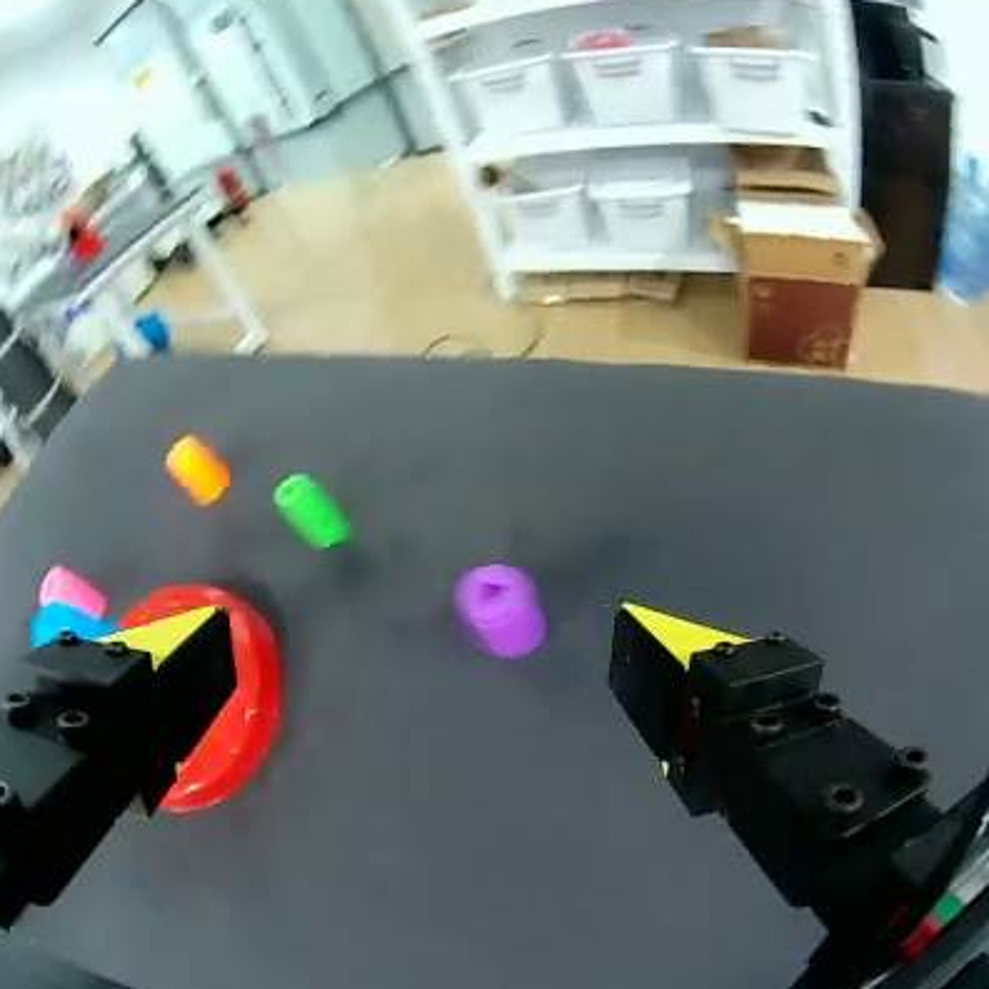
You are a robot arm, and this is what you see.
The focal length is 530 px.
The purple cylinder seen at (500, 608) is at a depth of 23.9 cm.
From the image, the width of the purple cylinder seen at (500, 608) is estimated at 3.8 cm.
